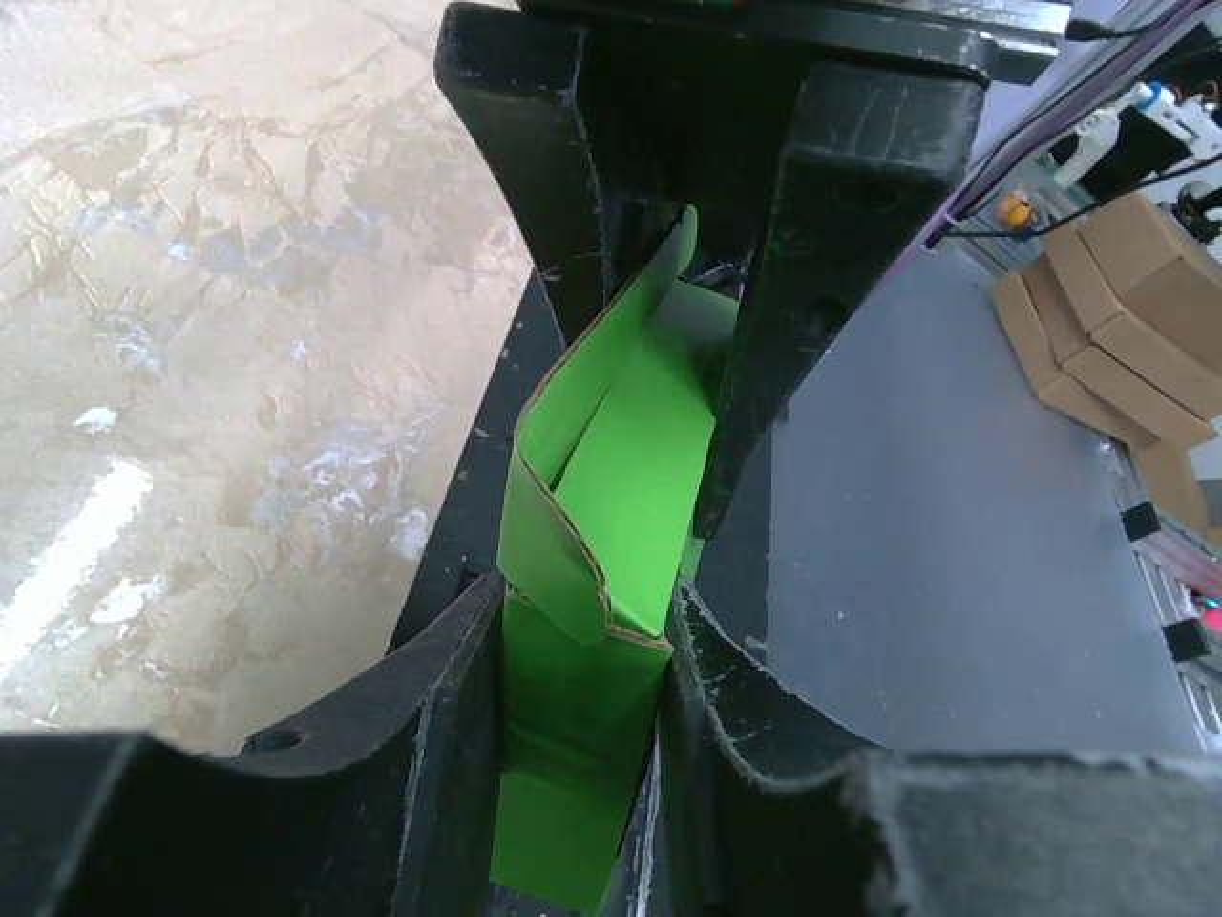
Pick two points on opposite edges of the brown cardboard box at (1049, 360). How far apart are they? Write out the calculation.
Actual size ~ 18.2 cm
Opposite edges: (993, 294), (1115, 439)
Size in pixels = sqrt((1115 - 993)**2 + (439 - 294)**2) = 189 px
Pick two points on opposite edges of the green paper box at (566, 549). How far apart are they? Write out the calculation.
Actual size ~ 2.9 cm
Opposite edges: (500, 540), (685, 567)
Size in pixels = sqrt((685 - 500)**2 + (567 - 540)**2) = 187 px
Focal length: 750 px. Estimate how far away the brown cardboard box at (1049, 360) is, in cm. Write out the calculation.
Distance from the camera = focal length * actual size / size in pixels = 750 * 18.2 / 189 = 72.2 cm
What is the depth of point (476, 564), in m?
0.274
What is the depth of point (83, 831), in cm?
3.1
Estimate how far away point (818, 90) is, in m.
0.090
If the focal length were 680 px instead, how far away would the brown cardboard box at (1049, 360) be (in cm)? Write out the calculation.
Distance from the camera = focal length * actual size / size in pixels = 680 * 18.2 / 189 = 65.5 cm
